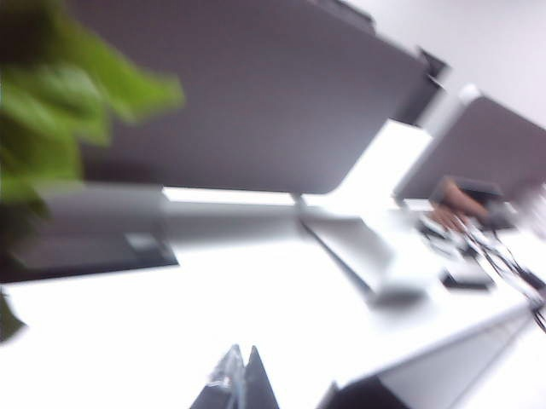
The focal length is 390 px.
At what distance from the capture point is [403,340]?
1.894 ft

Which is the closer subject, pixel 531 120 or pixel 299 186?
pixel 299 186

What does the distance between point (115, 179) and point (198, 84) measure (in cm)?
16.6

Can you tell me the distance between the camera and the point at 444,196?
1.09 meters

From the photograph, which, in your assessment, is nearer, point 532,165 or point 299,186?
point 299,186

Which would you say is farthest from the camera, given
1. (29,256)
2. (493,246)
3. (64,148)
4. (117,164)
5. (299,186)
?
(493,246)

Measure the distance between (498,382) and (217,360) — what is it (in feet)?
1.52

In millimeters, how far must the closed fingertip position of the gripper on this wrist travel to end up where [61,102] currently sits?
86

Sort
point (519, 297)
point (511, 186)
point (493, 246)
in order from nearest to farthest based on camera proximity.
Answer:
point (519, 297), point (493, 246), point (511, 186)

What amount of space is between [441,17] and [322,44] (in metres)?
3.00

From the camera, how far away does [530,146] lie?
1152 millimetres

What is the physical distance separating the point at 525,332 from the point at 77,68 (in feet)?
2.99

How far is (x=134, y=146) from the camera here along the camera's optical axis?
495 millimetres

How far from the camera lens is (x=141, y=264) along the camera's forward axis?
462 millimetres

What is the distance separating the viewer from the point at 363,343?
0.53 meters

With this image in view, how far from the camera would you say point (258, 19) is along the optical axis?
18.27 inches

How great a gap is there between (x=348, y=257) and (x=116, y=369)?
1.416 feet

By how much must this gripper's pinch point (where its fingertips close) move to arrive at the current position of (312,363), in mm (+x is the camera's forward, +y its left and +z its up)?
(365, -48, -149)

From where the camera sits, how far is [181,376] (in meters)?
0.37

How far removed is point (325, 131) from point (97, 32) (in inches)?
15.30

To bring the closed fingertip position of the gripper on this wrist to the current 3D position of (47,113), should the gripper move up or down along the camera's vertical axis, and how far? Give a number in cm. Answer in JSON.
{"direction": "up", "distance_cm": 6.2}

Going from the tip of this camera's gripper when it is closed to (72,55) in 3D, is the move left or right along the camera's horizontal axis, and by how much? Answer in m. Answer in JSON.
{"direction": "left", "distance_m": 0.058}

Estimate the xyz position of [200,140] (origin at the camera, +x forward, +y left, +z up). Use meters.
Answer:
(0.544, 0.111, 0.092)

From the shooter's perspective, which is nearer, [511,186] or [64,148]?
[64,148]

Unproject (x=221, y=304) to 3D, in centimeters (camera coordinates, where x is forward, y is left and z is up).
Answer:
(47.0, 7.1, -12.0)

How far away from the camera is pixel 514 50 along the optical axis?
2689 millimetres

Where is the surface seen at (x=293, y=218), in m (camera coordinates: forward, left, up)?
(0.730, -0.026, -0.025)
